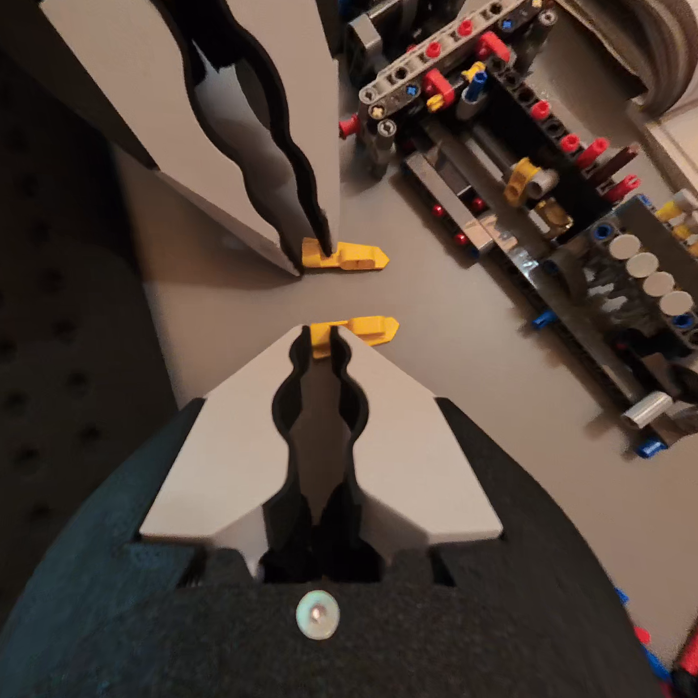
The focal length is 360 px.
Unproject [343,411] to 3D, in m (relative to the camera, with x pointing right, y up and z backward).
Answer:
(-0.002, -0.020, -0.110)

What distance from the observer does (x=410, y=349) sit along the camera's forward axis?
15.9cm

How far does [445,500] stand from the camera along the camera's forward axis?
0.069 meters

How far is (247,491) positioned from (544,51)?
23.6 centimetres

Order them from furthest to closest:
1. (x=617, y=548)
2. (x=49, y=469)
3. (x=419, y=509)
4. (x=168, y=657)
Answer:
(x=617, y=548)
(x=49, y=469)
(x=419, y=509)
(x=168, y=657)

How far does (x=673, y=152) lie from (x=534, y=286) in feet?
0.307

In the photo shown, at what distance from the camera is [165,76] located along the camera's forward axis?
0.100 m

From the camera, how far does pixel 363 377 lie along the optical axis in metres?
0.104

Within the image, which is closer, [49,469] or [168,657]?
[168,657]

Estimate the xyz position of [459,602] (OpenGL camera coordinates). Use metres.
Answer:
(0.015, -0.036, -0.050)

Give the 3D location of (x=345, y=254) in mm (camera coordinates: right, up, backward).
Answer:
(-2, 40, -157)

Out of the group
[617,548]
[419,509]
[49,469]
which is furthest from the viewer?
[617,548]

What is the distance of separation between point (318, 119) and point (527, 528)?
0.424 ft

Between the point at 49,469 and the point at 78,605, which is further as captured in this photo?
the point at 49,469

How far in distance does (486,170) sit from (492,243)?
4.0cm

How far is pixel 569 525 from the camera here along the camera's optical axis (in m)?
0.067

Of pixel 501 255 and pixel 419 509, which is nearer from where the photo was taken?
pixel 419 509

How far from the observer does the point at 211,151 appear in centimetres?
11.4

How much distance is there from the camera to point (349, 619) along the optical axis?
0.156 ft

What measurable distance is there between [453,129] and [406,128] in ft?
0.083

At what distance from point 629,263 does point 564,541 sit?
10.5 cm

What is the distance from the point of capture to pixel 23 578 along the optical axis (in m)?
0.115

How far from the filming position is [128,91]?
0.099 meters
